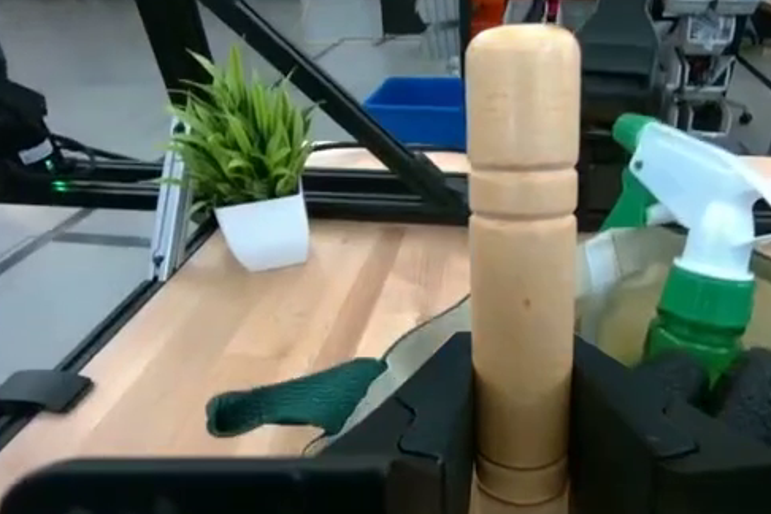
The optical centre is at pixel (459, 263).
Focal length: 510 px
quick one: x, y, z of the green spray bottle from the camera in cm? axes x right, y down, z forward. -> 8.6, -3.0, 18.9
What is the camera-relative position of the wooden handle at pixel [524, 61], in cm, with the axes x right, y down, z forward? -> 0.9, -2.9, 7.3
Using the camera axes x right, y down, z forward, what are the x, y, z coordinates of the potted plant in cm? -> -15.5, -8.6, 36.0
